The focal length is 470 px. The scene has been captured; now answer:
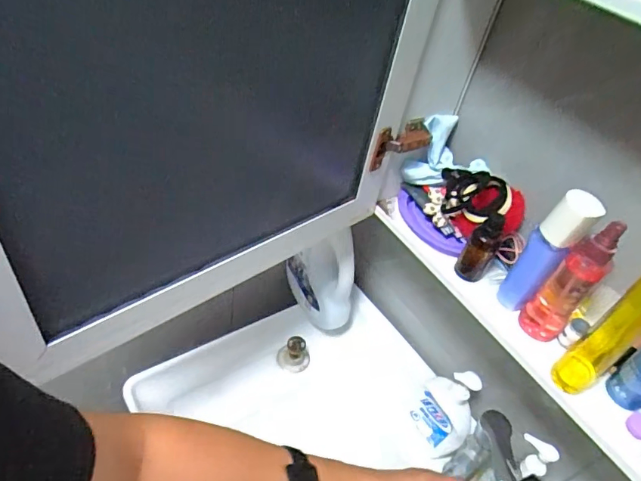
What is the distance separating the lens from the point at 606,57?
479mm

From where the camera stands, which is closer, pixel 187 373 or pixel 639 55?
pixel 639 55

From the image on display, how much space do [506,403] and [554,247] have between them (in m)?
0.322

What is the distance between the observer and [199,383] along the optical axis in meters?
0.817

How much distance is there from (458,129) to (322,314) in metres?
0.405

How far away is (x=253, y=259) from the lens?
0.530m

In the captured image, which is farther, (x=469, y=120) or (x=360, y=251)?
(x=360, y=251)

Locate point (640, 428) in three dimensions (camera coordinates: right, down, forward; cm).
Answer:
(32.2, 18.9, 46.8)

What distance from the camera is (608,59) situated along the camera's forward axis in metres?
0.478

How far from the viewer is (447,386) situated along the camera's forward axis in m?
0.738

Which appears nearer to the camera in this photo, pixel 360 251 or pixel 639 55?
pixel 639 55

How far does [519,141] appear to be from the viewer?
60.6cm

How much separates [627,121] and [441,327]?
458 mm

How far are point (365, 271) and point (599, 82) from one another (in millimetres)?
545

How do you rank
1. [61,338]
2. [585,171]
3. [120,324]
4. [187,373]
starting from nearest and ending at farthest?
1. [61,338]
2. [120,324]
3. [585,171]
4. [187,373]

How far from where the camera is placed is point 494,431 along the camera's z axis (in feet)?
2.124

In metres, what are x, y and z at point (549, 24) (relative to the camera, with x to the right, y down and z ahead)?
(0.246, -0.232, 0.500)

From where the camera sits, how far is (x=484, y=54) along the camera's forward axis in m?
0.574

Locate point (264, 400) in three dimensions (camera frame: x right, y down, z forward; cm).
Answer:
(-10.0, 28.8, 83.9)

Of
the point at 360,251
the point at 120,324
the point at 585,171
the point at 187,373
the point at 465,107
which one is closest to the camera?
the point at 120,324

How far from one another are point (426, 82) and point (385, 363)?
0.507 meters

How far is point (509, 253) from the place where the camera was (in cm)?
60.8

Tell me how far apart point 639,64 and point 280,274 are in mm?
645
